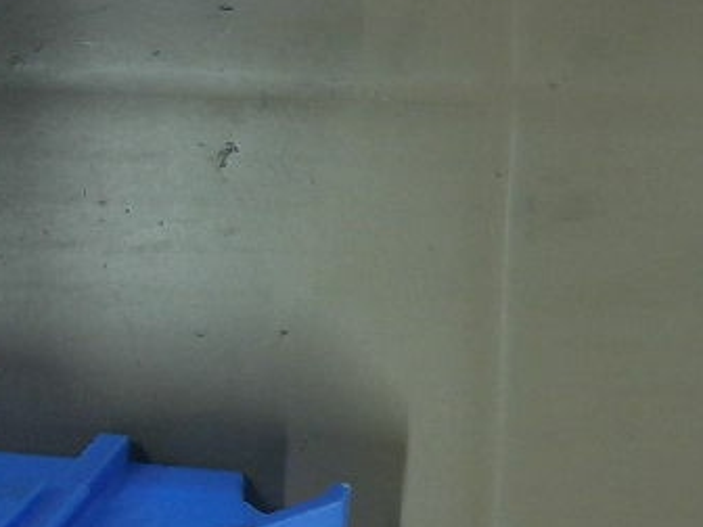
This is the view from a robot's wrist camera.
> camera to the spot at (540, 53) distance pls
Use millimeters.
Approximately 393 mm.
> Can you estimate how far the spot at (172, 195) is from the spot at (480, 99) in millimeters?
Approximately 139 mm.
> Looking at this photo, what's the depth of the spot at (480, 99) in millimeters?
Approximately 402 mm.
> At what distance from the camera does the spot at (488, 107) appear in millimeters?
Approximately 402 mm.
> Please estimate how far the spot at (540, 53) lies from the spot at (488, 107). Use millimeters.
Approximately 32 mm.
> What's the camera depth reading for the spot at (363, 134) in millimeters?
Approximately 412 mm.
